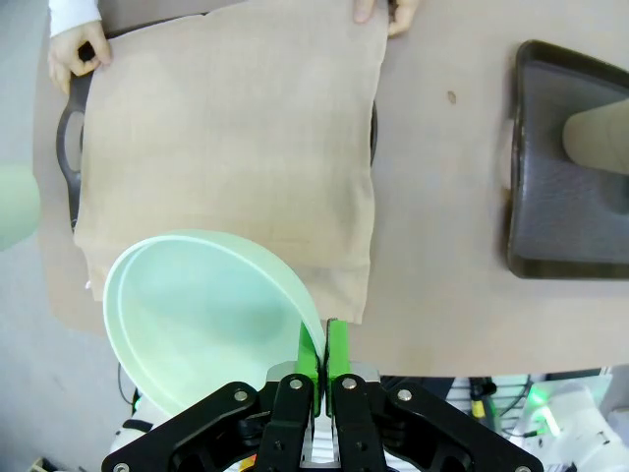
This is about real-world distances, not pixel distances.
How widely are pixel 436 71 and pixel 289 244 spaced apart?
26.3 centimetres

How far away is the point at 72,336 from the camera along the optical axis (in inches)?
59.67

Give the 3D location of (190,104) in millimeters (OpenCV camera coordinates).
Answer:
(-150, -166, 388)

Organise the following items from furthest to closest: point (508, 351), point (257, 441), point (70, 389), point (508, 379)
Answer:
point (70, 389) > point (508, 379) > point (508, 351) > point (257, 441)

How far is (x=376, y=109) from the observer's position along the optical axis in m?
0.376

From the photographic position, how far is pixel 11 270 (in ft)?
4.856

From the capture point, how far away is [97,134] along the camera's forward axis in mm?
398

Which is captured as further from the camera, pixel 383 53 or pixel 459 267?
pixel 459 267

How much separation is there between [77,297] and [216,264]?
472 mm

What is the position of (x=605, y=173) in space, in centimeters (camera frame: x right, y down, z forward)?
(38.4, -9.3, 35.4)

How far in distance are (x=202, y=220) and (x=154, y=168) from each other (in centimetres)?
9.2

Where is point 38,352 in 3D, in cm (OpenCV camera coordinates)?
(-164.3, 64.7, 159.7)

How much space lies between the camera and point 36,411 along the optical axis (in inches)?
69.74

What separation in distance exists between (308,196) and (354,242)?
0.072 m

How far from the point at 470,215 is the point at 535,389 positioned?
1.561ft

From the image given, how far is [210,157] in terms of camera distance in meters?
0.400

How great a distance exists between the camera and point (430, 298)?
1.388 feet

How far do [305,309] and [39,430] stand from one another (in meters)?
3.026

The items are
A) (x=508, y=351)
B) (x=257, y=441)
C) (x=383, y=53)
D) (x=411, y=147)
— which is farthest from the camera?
(x=508, y=351)

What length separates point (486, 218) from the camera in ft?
1.290

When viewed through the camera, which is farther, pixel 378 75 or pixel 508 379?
pixel 508 379

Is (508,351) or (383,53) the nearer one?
(383,53)

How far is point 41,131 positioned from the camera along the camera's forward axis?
0.418m
